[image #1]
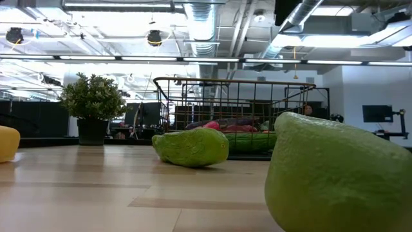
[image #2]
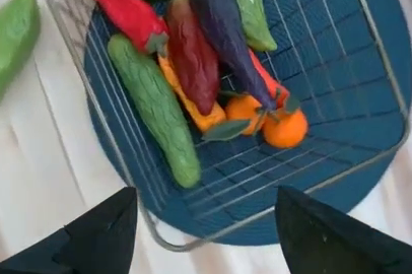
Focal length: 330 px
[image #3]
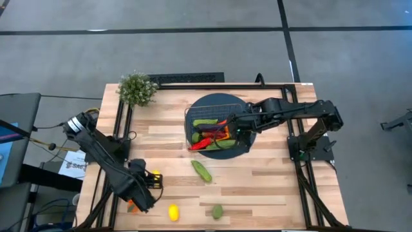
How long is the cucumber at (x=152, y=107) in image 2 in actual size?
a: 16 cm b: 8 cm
a

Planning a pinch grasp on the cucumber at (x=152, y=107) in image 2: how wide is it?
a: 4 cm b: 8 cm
a

